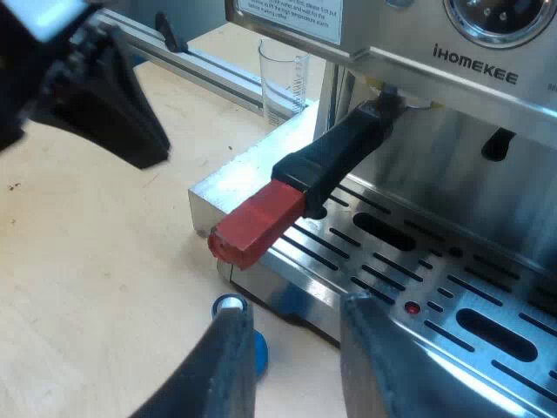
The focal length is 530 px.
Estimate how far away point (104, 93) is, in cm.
27.7
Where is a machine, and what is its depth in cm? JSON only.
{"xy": [452, 173], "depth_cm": 40.8}
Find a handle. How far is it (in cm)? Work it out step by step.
Position in the image: (331, 165)
Edge pixels: (286, 155), (328, 197)
Span in the image = √((328 - 286)² + (197 - 155)²) = 59 px
True span ≈ 3.0 cm
Depth = focal length · true span / span in the image = 530 · 3.0 / 59 = 26.9 cm
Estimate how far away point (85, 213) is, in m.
0.517
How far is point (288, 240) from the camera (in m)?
0.420
